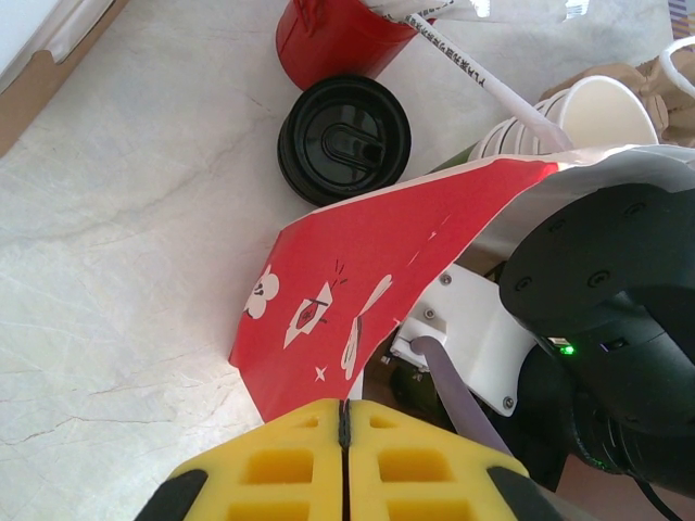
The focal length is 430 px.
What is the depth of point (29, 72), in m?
0.238
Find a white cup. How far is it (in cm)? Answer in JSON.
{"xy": [599, 113], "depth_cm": 25.7}
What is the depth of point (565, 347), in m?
0.127
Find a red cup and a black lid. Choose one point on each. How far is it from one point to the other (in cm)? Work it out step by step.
Red cup: pixel (327, 38), depth ≈ 28.4 cm
Black lid: pixel (343, 141), depth ≈ 31.7 cm
Difference in the image plane ≈ 6.2 cm
Depth difference = 31.7 − 28.4 = 3.3 cm
Total distance = √(difference in the image plane² + depth difference²) = √(6.2² + 3.3²) = 7.0 cm
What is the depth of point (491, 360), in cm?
20.4
